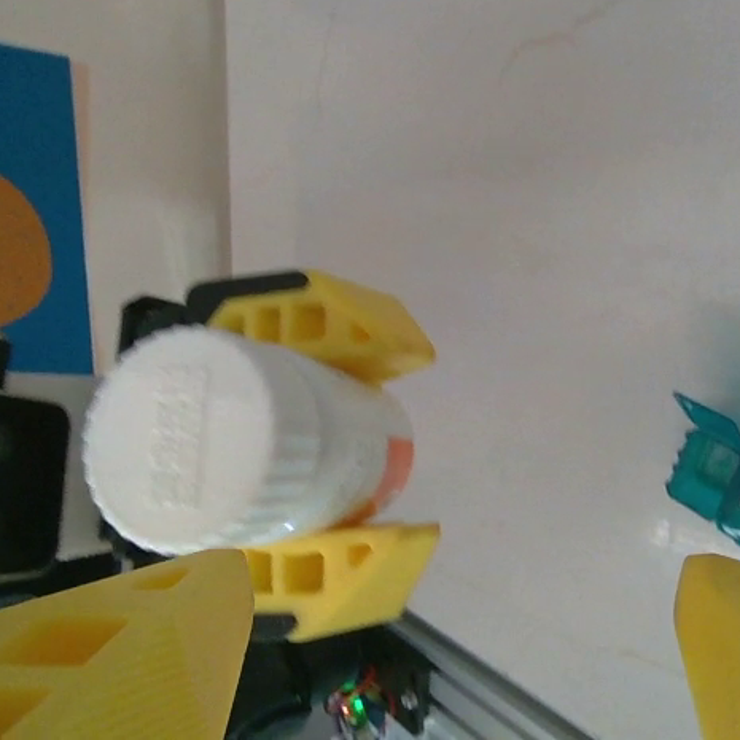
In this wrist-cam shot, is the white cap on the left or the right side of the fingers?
left
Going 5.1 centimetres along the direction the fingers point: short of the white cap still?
no
